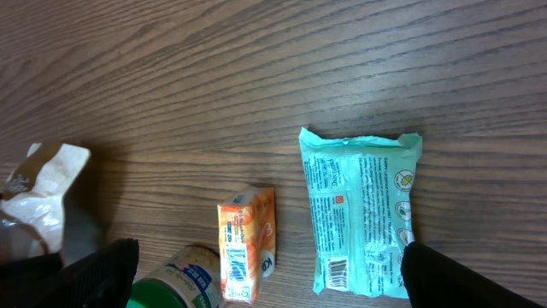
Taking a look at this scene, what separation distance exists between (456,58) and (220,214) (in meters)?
0.181

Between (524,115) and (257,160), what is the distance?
178 millimetres

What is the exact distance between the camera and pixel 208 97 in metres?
0.239

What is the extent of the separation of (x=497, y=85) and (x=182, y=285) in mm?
255

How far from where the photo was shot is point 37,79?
1.045ft

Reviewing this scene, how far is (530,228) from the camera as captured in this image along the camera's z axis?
0.171 m

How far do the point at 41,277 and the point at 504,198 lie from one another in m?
0.374

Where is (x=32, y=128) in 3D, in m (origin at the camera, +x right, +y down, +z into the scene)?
(-0.293, -0.029, 0.336)

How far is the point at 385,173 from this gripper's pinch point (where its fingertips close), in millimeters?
103

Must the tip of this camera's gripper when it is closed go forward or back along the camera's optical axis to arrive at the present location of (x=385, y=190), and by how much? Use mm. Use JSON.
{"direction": "forward", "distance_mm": 75}

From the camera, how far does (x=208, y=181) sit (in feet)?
0.830

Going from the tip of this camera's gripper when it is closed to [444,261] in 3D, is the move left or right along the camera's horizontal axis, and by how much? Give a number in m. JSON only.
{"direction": "right", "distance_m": 0.048}

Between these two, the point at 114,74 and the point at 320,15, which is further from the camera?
the point at 114,74

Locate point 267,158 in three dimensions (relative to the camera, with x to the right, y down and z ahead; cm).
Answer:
(-0.3, 0.5, 22.8)

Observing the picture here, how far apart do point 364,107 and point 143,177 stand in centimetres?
22.2

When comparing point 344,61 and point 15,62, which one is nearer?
point 344,61

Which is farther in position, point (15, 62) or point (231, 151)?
point (15, 62)

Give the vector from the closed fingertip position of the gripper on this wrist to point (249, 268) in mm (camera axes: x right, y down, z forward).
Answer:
(-15, 45, 97)

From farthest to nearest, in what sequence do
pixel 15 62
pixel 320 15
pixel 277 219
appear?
pixel 15 62
pixel 277 219
pixel 320 15

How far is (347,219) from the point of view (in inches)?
7.36

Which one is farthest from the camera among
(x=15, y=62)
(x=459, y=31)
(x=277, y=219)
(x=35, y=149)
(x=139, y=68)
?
(x=15, y=62)

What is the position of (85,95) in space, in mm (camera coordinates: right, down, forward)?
(-198, -61, 293)

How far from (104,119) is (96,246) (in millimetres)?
155

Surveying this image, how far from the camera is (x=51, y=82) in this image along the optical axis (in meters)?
0.310

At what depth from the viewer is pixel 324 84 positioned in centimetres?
20.2

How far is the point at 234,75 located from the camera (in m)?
0.228

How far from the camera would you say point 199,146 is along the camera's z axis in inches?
9.86
